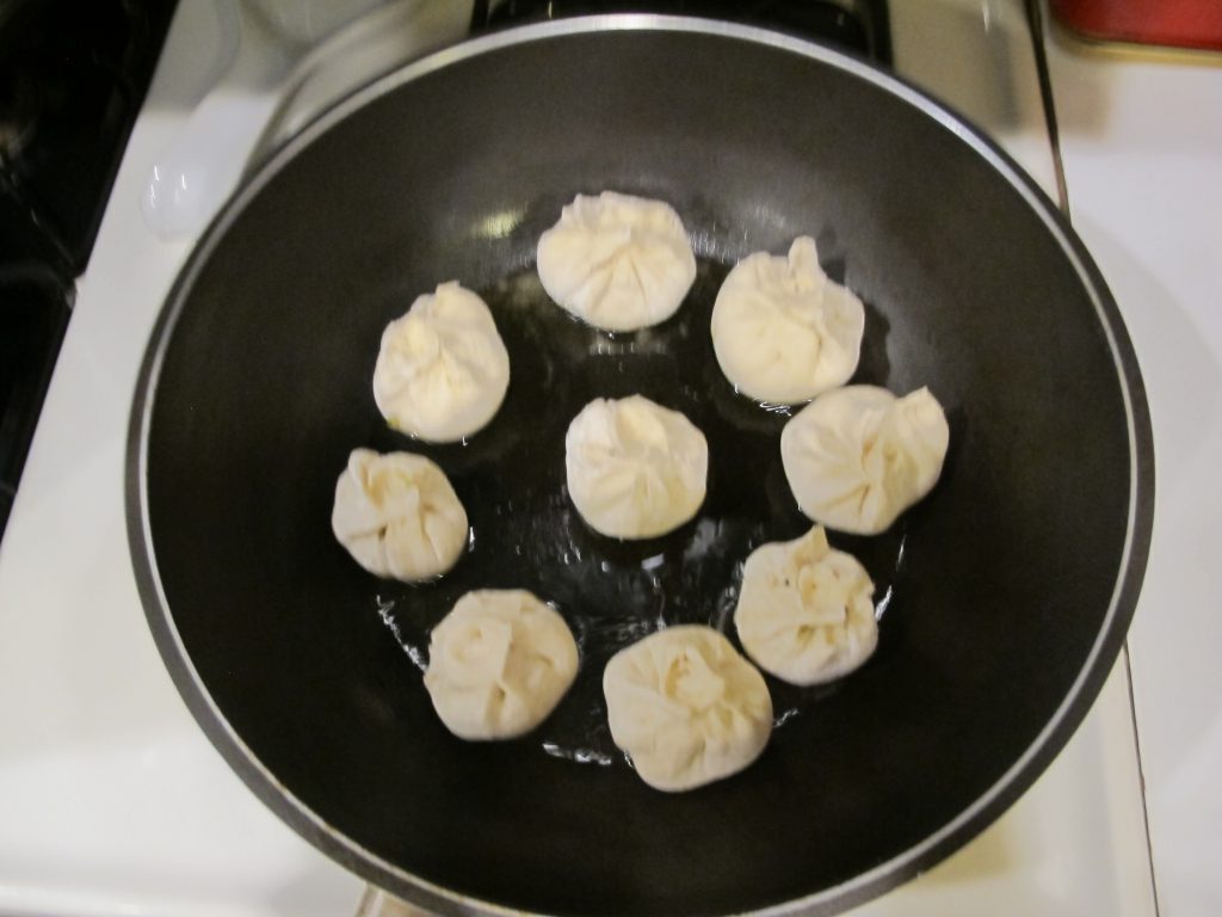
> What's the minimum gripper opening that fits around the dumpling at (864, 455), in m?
It measures about 0.050 m.
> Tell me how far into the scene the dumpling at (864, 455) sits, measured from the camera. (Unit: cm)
Somewhere near 40.2 cm.
